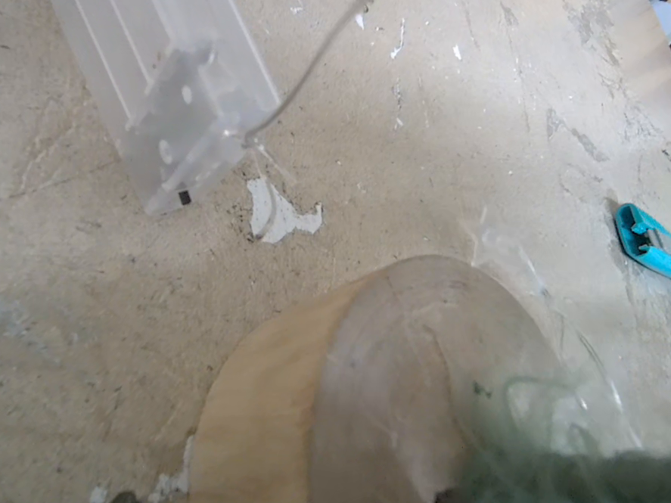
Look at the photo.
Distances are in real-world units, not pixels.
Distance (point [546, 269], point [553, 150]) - 8.4 centimetres
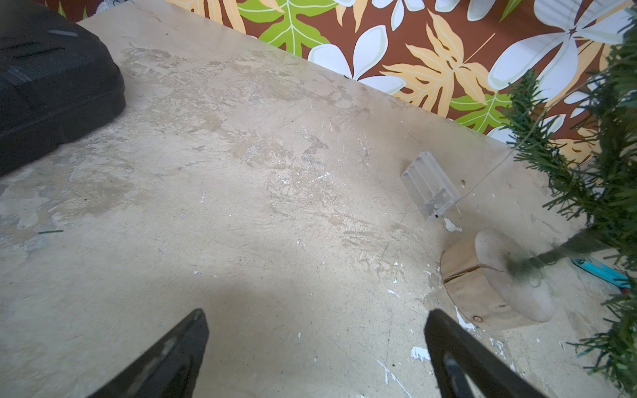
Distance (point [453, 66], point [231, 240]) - 55.8 centimetres
